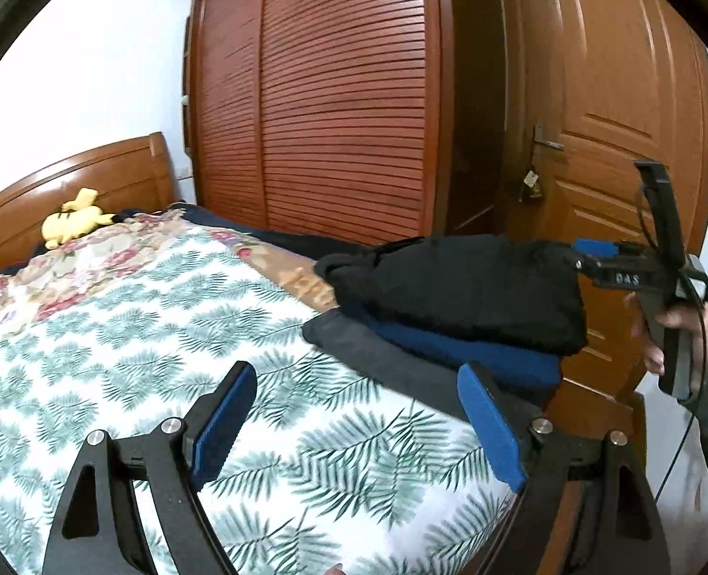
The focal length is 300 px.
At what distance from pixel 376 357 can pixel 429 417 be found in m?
0.113

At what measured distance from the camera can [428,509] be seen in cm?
25.5

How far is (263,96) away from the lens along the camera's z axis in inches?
33.64

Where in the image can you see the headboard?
(76,183)

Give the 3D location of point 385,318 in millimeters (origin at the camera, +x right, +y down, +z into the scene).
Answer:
(42, 41, 396)

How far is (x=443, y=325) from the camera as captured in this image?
329mm

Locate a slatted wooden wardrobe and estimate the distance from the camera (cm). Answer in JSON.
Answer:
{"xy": [335, 111], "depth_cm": 71.4}

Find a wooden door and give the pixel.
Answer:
(628, 135)

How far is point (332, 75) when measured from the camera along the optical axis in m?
0.664

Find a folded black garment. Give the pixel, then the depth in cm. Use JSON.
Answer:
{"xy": [465, 289], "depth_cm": 32.9}

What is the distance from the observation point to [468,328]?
0.311 m

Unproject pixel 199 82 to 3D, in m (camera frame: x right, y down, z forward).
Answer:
(-0.821, -1.084, 1.129)

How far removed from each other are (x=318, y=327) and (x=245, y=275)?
330 millimetres

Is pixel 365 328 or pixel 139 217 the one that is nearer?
pixel 365 328

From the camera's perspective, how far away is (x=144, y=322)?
22.53 inches

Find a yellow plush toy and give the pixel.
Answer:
(76,217)

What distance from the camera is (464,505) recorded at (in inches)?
9.99

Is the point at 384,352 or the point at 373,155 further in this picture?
the point at 373,155

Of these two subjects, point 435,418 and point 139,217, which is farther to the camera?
point 139,217

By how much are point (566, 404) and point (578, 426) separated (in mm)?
136

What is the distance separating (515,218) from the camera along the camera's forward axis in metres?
1.004

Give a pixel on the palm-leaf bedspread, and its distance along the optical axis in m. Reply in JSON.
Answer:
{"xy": [148, 332], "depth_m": 0.542}

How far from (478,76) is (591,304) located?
0.968 m
